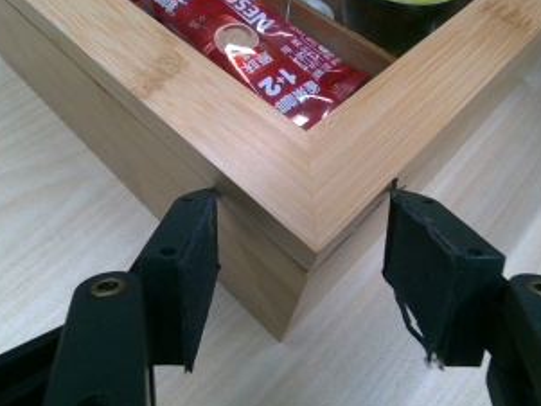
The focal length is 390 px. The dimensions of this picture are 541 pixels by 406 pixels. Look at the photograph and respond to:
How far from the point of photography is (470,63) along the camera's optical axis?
116 millimetres

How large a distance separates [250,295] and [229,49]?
86 mm

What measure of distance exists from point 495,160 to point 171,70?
0.18 meters

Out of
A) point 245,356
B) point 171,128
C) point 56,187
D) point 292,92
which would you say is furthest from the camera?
point 56,187

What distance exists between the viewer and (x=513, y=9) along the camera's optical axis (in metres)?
0.13

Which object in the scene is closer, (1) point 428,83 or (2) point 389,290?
(1) point 428,83

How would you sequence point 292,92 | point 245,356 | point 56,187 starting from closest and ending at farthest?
point 292,92 → point 245,356 → point 56,187

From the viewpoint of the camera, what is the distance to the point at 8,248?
169 millimetres

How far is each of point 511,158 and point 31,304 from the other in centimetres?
24.4

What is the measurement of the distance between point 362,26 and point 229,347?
0.14 metres

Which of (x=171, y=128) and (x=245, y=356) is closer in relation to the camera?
(x=171, y=128)

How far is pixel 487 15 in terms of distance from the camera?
129 millimetres

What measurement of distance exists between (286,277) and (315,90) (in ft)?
0.22

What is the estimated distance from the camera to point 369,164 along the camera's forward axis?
93 mm

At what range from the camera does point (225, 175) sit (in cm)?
8.9

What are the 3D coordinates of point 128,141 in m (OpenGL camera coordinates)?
(-0.046, 0.020, -0.126)

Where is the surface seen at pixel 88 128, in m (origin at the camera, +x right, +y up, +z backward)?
(-0.079, 0.032, -0.169)

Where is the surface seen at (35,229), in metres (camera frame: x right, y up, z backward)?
(-0.106, -0.012, -0.175)

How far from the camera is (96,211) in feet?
0.59

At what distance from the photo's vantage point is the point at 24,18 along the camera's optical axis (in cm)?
13.1

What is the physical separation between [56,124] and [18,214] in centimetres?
5.5

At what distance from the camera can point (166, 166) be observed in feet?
0.36

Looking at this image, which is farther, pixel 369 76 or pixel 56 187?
pixel 56 187
